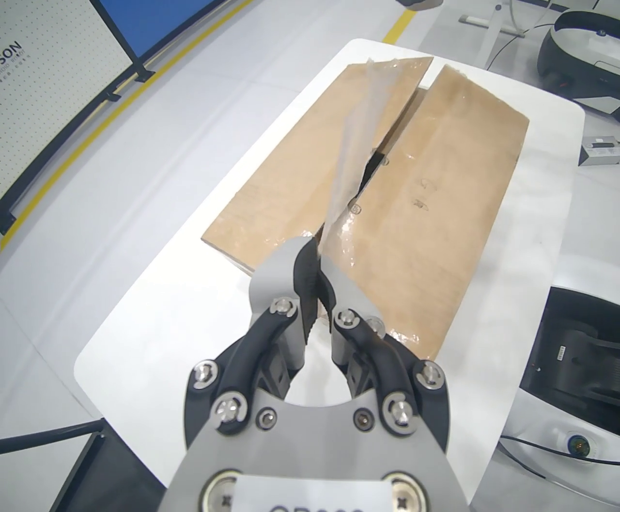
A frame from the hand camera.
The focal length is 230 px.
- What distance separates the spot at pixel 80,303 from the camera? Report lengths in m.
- Around 1.058m.
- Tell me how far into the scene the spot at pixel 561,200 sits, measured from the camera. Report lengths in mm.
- Roughly 369mm.
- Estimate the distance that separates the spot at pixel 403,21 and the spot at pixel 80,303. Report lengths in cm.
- 276.8cm
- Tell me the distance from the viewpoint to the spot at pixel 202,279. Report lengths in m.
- The depth is 0.393m.
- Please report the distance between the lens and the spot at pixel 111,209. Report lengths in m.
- It's roughly 1.264m from the lens.
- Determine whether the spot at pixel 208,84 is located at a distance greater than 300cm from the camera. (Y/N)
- N
